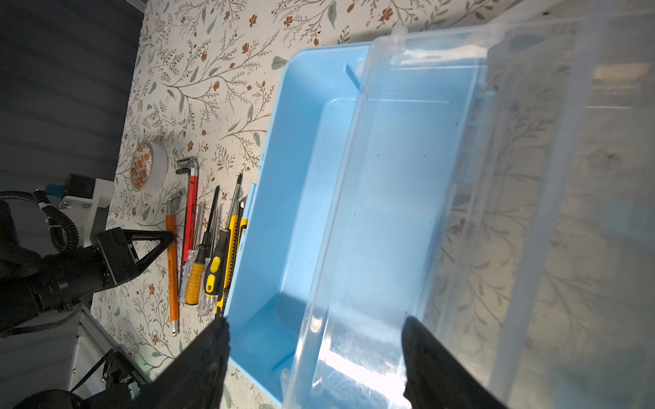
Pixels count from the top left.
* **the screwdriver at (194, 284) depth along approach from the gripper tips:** 0.181 metres
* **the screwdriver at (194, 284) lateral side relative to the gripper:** left
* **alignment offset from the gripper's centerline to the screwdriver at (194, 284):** 0.168 metres left and 0.161 metres down
